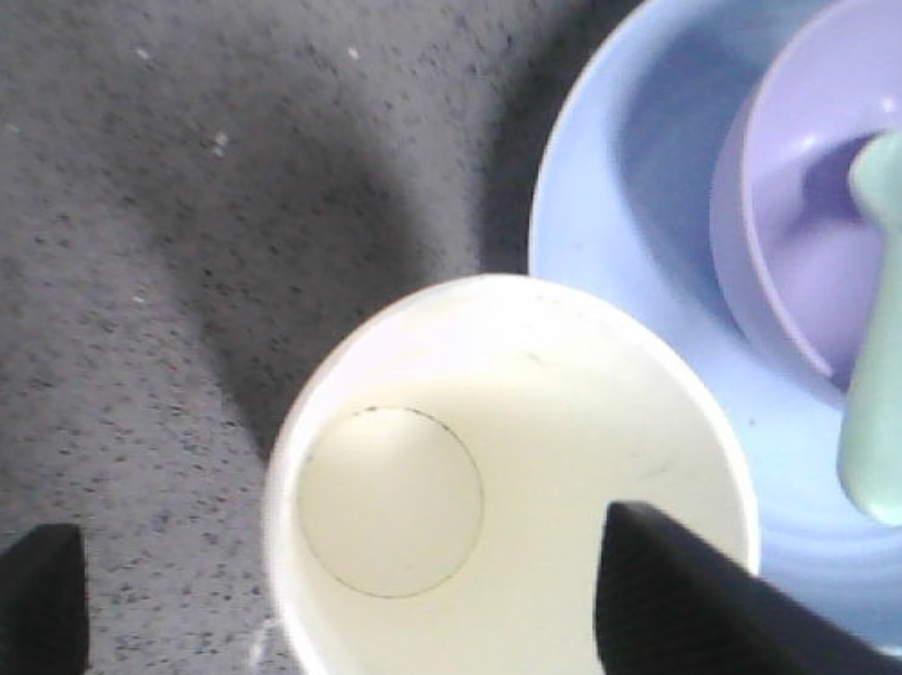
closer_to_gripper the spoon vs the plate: The plate
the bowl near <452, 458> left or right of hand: Right
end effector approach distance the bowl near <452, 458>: 13.8 centimeters
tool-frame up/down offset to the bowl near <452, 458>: 6.0 centimeters down
